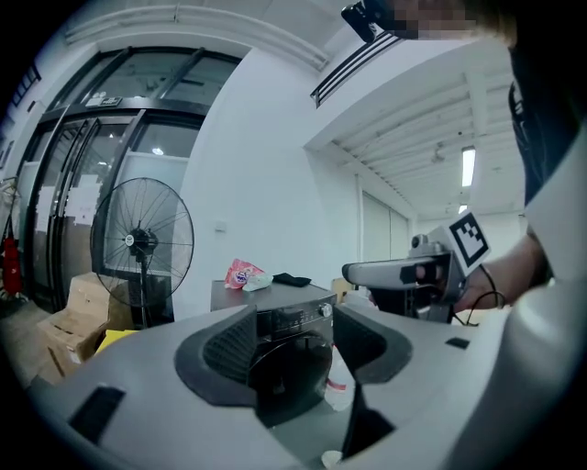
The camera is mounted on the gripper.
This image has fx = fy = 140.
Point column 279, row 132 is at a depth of 1.45 m.
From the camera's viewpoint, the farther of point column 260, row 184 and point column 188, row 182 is point column 260, row 184.
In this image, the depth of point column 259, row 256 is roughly 1.25 m.
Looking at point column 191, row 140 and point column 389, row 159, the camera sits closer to point column 191, row 140.
